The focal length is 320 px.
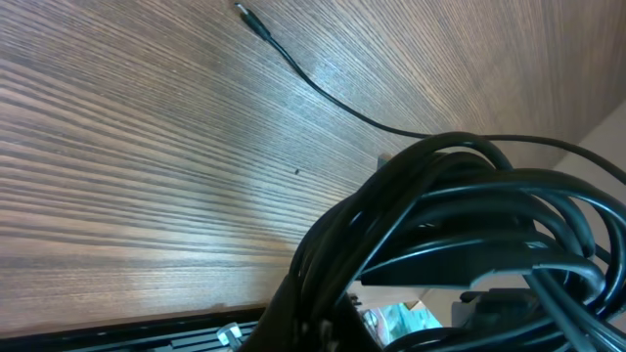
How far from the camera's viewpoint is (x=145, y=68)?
0.603ft

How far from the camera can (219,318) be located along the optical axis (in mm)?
393

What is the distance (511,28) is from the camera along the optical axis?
1.103 ft

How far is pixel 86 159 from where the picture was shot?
19.9 cm

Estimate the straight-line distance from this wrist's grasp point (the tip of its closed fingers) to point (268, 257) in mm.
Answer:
290

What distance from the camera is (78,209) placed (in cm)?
21.7

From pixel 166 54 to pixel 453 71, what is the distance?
0.279 metres

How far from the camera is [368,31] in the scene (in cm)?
24.7

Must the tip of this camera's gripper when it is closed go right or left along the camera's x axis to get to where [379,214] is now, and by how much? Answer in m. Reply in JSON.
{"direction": "right", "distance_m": 0.019}

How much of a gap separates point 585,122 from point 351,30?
0.696 meters

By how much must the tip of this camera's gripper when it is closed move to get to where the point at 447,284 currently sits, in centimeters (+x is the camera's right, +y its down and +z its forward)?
(4.3, 0.0, 0.4)

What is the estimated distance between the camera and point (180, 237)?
0.282 meters

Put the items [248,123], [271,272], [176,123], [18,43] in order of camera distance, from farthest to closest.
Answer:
[271,272]
[248,123]
[176,123]
[18,43]

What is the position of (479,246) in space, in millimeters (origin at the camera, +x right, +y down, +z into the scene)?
(51, 21, 97)

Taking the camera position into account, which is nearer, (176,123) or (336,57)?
(176,123)

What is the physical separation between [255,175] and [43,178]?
5.70 inches

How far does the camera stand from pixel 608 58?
52.0 cm

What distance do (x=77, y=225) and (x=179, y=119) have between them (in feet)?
0.351

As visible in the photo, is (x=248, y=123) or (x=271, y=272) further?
(x=271, y=272)

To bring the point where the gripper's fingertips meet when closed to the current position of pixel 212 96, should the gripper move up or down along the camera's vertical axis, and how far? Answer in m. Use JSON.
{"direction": "up", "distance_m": 0.088}

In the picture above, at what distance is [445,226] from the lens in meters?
0.096

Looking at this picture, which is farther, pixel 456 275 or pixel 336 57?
pixel 336 57

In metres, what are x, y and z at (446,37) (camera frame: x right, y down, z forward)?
(0.125, -0.131, 0.295)

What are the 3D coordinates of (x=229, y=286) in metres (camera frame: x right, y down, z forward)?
(-0.098, 0.127, 0.369)

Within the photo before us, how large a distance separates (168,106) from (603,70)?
69.9 cm

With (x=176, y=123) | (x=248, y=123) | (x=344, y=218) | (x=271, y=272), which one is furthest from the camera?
(x=271, y=272)

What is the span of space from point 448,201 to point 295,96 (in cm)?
18.1
